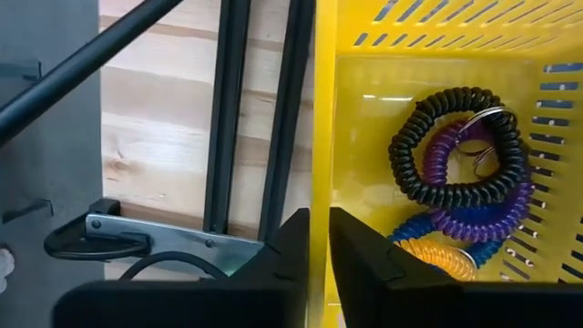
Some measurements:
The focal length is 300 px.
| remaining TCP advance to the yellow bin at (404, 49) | 11.7 cm |
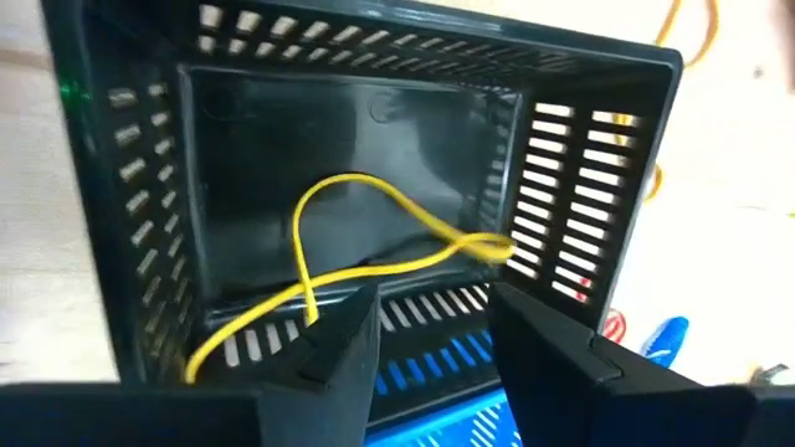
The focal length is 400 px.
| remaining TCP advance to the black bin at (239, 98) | 2.7 cm |
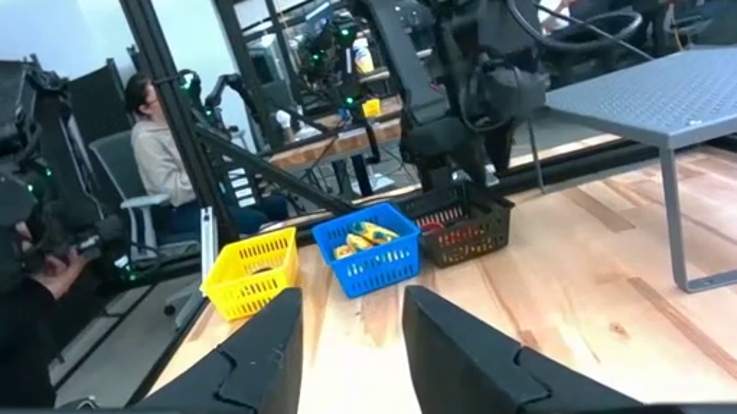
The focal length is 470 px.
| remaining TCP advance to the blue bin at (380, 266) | 39.7 cm |
